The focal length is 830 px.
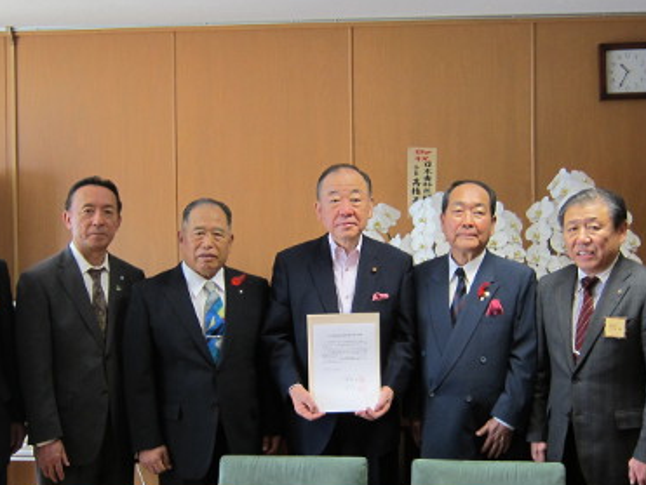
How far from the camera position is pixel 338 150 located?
4946mm

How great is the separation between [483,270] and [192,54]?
2616 millimetres

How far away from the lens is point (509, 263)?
3226mm

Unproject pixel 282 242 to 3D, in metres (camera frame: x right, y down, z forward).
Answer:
(-0.24, 0.00, 5.00)

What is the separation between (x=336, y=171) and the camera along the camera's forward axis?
3288 millimetres

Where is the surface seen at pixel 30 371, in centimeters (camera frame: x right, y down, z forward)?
(-112, 50, 323)

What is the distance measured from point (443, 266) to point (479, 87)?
1901 mm

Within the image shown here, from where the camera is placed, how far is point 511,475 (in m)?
2.59

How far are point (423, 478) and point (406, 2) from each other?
278 centimetres

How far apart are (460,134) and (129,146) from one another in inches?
78.4

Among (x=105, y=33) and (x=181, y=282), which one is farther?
(x=105, y=33)

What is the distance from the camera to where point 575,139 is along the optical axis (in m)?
4.79

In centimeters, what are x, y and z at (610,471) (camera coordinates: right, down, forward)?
(102, 82, 294)

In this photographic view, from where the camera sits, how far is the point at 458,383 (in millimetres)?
3132

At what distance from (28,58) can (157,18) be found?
904 millimetres

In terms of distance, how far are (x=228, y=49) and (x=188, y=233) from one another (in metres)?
2.04

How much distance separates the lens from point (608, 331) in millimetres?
2924

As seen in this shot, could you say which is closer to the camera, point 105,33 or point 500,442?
point 500,442

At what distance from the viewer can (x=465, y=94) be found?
4.85 m

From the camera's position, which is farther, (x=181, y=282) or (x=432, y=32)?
(x=432, y=32)

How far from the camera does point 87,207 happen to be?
3303 mm
